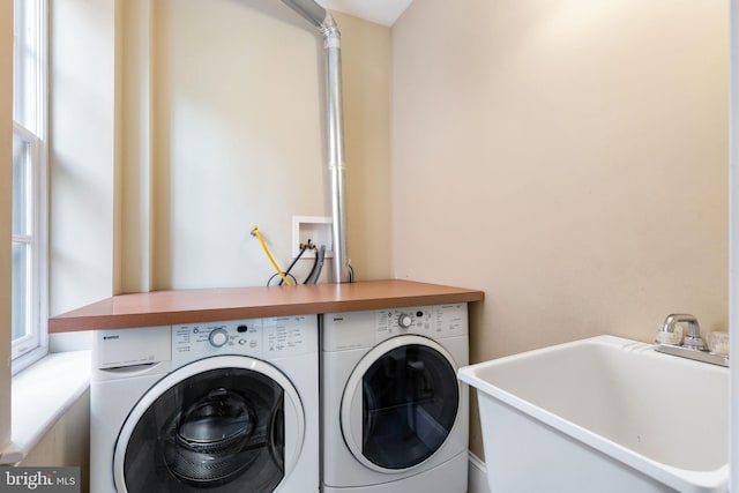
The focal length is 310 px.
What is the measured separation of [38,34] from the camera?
4.12 ft

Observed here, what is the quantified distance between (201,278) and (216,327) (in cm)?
75

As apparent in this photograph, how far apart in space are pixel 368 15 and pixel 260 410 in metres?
2.30

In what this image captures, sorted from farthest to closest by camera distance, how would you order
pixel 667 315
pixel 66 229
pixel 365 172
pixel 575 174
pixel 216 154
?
pixel 365 172
pixel 216 154
pixel 66 229
pixel 575 174
pixel 667 315

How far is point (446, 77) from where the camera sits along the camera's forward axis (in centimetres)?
161

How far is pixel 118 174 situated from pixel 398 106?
159 centimetres

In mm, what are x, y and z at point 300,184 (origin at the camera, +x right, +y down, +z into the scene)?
(-416, -377, 1894)

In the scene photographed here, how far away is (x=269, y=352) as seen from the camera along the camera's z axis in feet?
3.62

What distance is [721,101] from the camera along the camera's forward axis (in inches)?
27.1

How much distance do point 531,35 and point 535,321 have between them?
1.04 m

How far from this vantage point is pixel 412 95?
190 centimetres

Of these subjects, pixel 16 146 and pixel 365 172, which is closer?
pixel 16 146

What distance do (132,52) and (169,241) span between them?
92cm

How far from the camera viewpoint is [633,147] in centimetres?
85

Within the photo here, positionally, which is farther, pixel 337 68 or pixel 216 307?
pixel 337 68

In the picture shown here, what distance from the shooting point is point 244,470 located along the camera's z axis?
1.09 meters

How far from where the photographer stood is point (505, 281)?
126cm

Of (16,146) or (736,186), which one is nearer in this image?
(736,186)

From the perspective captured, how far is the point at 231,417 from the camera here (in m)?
1.09

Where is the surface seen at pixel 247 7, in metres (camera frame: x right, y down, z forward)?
(-0.70, -1.36, 1.79)

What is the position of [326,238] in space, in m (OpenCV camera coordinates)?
(-0.27, -0.05, 1.95)

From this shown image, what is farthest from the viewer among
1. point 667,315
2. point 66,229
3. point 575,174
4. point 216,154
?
point 216,154

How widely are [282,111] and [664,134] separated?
1.73 meters
